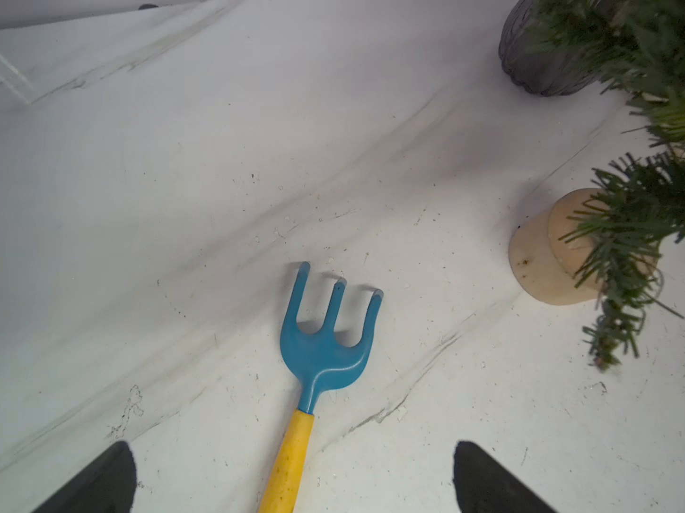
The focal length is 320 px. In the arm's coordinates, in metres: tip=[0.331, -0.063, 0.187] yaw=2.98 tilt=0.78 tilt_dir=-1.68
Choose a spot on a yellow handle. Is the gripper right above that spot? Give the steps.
Yellow handle: at (278, 500)
Going straight down, the gripper lands at: (309, 416)
Error right in the picture ≈ -0.022 m
Error up in the picture ≈ -0.052 m
Picture right, in the arm's axes = (cos(yaw), sin(yaw)) = (cos(2.98), sin(2.98)) = (-0.987, 0.161)
Picture up, in the arm's axes = (-sin(yaw), cos(yaw)) = (-0.161, -0.987)
Move = error right × picture right + error up × picture up = -0.022 × (-0.987, 0.161) + (-0.052) × (-0.161, -0.987) = (0.030, 0.048) m
New position = tip + move = (0.331, -0.063) + (0.030, 0.048) = (0.361, -0.015) m
Distance to move = √(0.030² + 0.048²) = 0.057 m
Lined up (within 0.02 m)? 0.057 ≥ 0.02, so no
